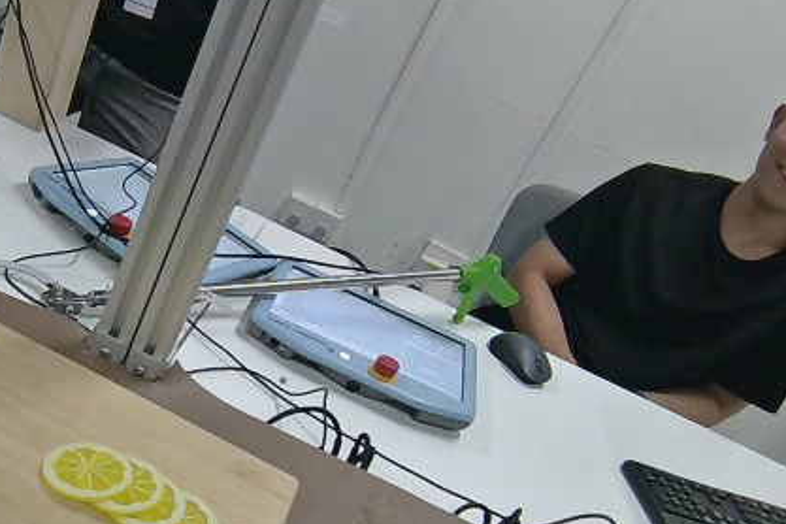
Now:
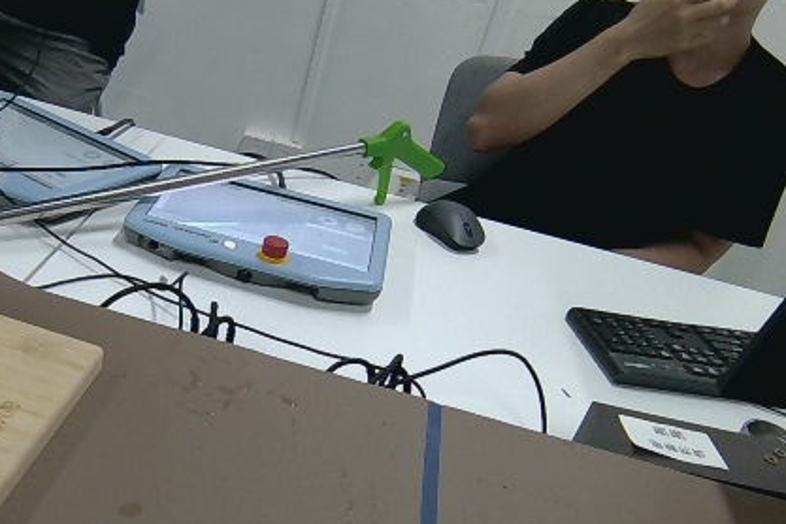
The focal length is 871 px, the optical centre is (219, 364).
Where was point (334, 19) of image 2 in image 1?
[398, 107]
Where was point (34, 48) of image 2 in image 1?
[145, 104]
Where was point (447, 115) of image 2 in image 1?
[506, 232]
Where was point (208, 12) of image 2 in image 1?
hidden
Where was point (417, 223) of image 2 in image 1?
[490, 348]
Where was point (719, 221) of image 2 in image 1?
[740, 383]
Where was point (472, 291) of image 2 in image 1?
[542, 428]
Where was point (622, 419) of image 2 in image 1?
out of view
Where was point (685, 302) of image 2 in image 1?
[716, 465]
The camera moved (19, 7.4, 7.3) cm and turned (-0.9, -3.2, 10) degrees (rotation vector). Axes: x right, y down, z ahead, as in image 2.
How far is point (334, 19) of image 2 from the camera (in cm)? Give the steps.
Same point in image 1: (398, 107)
Lens distortion: small
Without the rotation = (398, 107) rotated by (0.9, 3.2, -10) degrees = (400, 57)
Shift in x = 400 - 334 = 66 px
Pixels from centre = 400 - 219 = 181 px
Depth = (focal length * move right - pixels from centre * move ahead) / shift = (871 * 19 - 181 * 7.3) / 66 = (16549 - 1321.3) / 66 = 15227.7 / 66 = 230.7 cm
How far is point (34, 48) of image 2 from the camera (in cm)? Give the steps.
Same point in image 1: (145, 104)
Lens distortion: small
Without the rotation = (145, 104) rotated by (0.9, 3.2, -10) degrees = (148, 103)
Shift in x = 148 - 34 = 114 px
Pixels from centre = 148 - 219 = -71 px
Depth = (focal length * move right - pixels from centre * move ahead) / shift = (871 * 19 - (-71) * 7.3) / 114 = (16549 - (-518.3)) / 114 = 17067.3 / 114 = 149.7 cm
